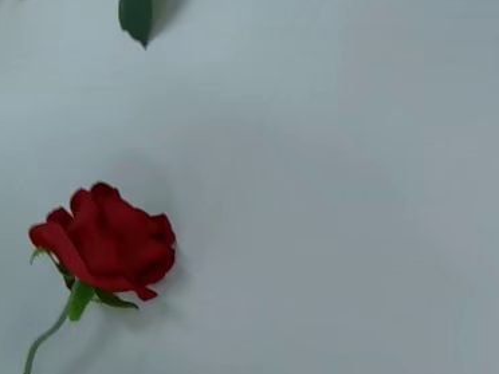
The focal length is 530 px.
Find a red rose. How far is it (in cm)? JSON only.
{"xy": [105, 240], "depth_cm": 32.6}
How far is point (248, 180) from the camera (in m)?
0.366
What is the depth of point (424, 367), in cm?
27.8
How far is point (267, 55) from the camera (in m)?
0.394
